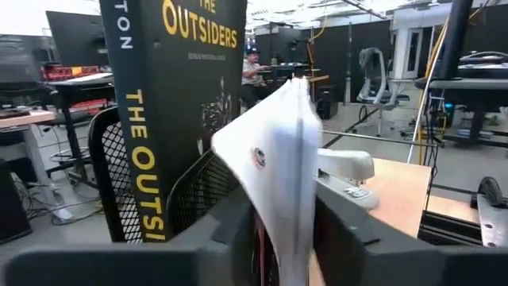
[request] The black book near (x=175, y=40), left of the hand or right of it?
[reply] From the hand's current position, the black book near (x=175, y=40) is to the left.
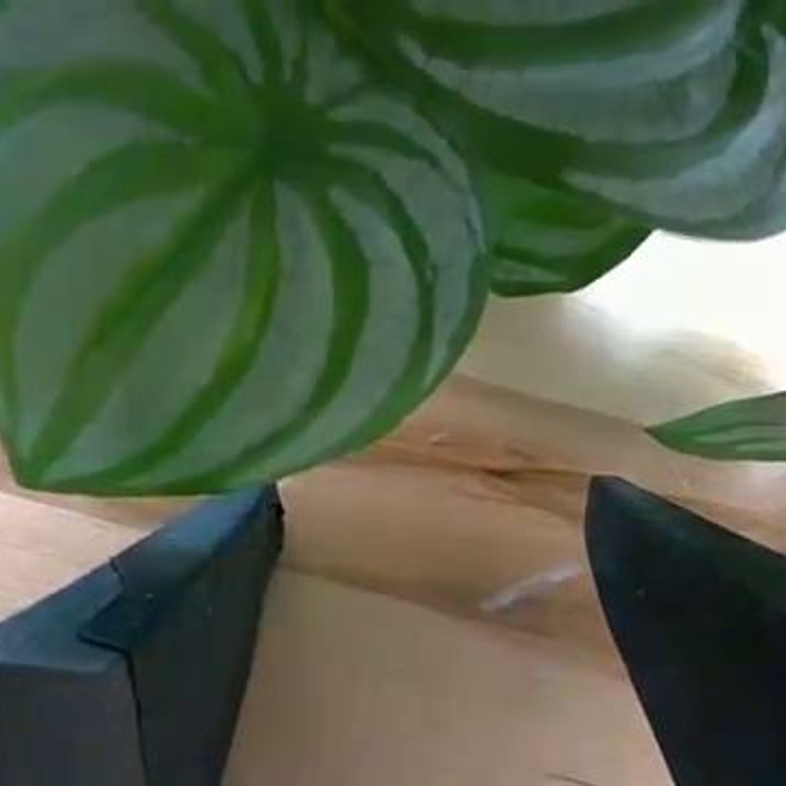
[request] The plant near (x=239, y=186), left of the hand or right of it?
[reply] From the hand's current position, the plant near (x=239, y=186) is to the left.
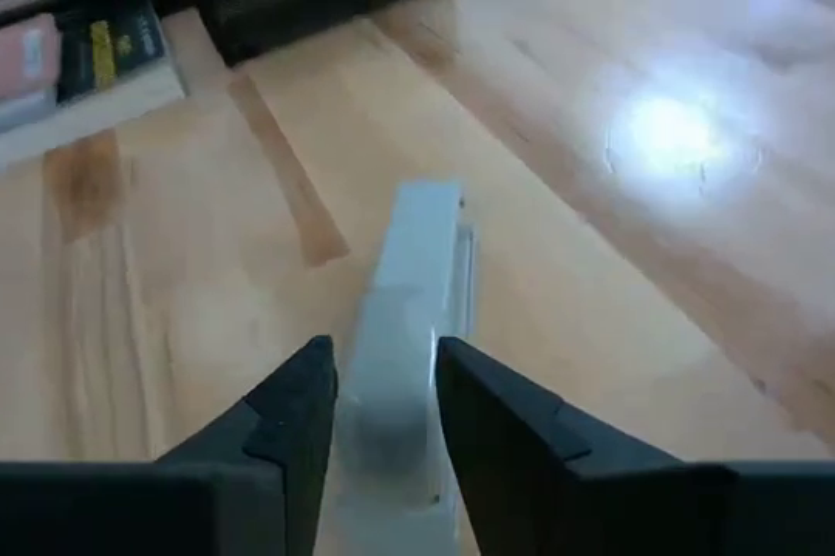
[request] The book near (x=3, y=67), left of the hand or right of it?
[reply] From the hand's current position, the book near (x=3, y=67) is to the left.
